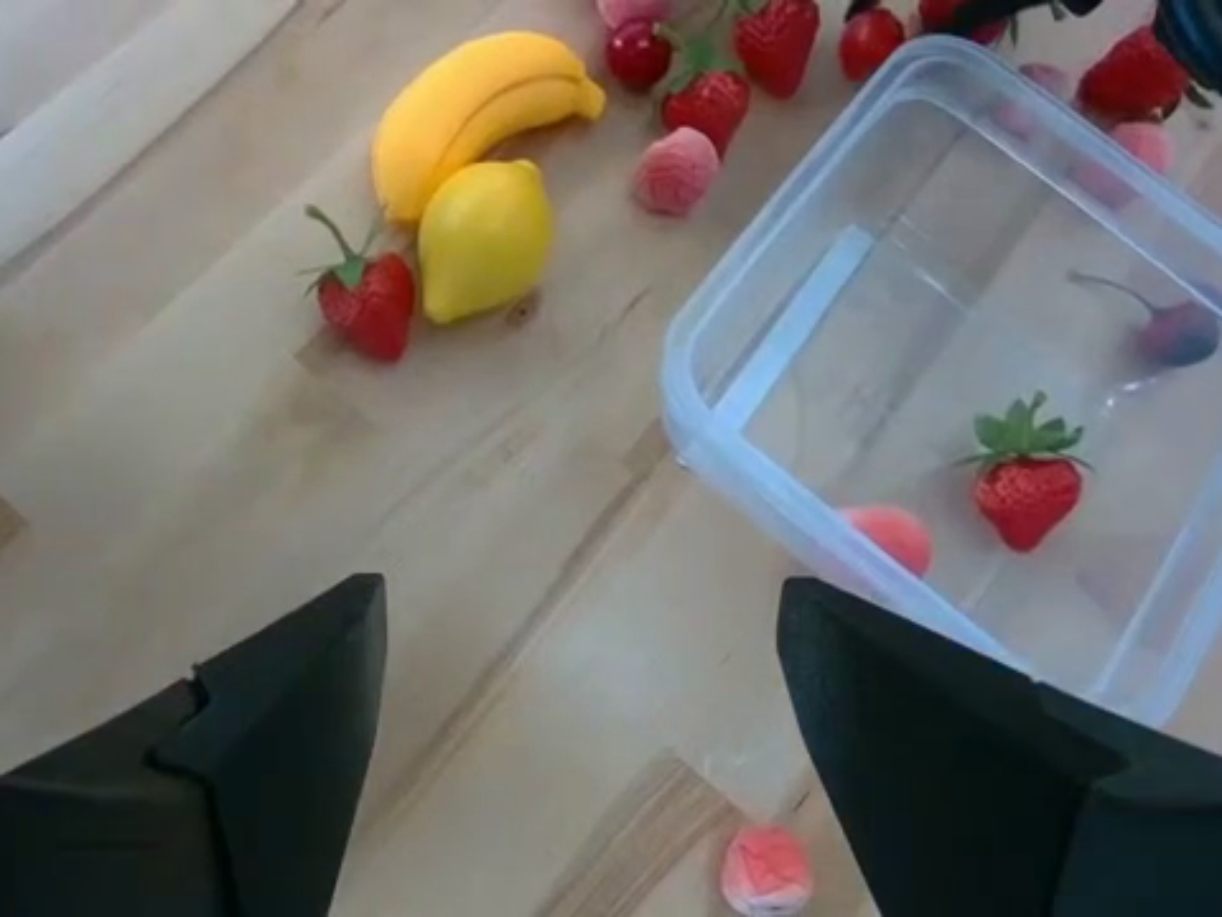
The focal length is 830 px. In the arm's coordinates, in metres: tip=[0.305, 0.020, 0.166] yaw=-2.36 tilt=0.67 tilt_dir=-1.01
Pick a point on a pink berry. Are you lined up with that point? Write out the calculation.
Pink berry: at (675, 169)
Where the gripper would land, going straight down: (458, 677)
Error right in the image ≈ 0.071 m
Error up in the image ≈ 0.175 m
Image right, in the arm's axes = (cos(yaw), sin(yaw)) = (cos(-2.36), sin(-2.36)) = (-0.710, -0.704)
Image up, in the arm's axes = (-sin(yaw), cos(yaw)) = (0.704, -0.710)
Move = error right · image right + error up · image up = 0.071 · (-0.710, -0.704) + 0.175 · (0.704, -0.710) = (0.073, -0.174) m
Target = tip + move = (0.305, 0.020) + (0.073, -0.174) = (0.378, -0.154) m
Length of the move = √(0.073² + (-0.174)²) = 0.189 m
Lined up (within 0.02 m)? 0.189 ≥ 0.02, so no
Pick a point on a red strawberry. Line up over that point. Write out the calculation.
Red strawberry: at (785, 52)
Where the gripper would land, going straight down: (458, 677)
Error right in the image ≈ 0.119 m
Error up in the image ≈ 0.233 m
Image right, in the arm's axes = (cos(yaw), sin(yaw)) = (cos(-2.36), sin(-2.36)) = (-0.710, -0.704)
Image up, in the arm's axes = (-sin(yaw), cos(yaw)) = (0.704, -0.710)
Move = error right · image right + error up · image up = 0.119 · (-0.710, -0.704) + 0.233 · (0.704, -0.710) = (0.080, -0.249) m
Target = tip + move = (0.305, 0.020) + (0.080, -0.249) = (0.385, -0.229) m
Length of the move = √(0.080² + (-0.249)²) = 0.262 m
Lined up before moving (within 0.02 m)? 0.262 ≥ 0.02, so no
